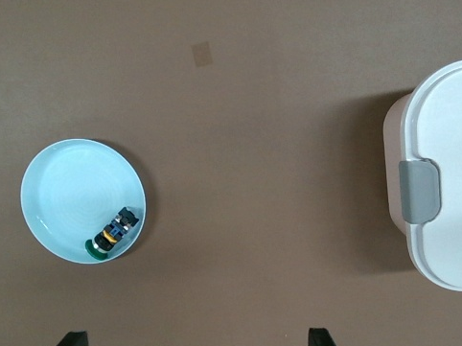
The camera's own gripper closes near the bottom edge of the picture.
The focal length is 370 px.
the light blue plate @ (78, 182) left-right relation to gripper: Left
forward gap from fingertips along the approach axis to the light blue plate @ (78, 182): 38.4 centimetres
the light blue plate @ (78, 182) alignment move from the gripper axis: Left by 20.5 centimetres / up by 4.8 centimetres
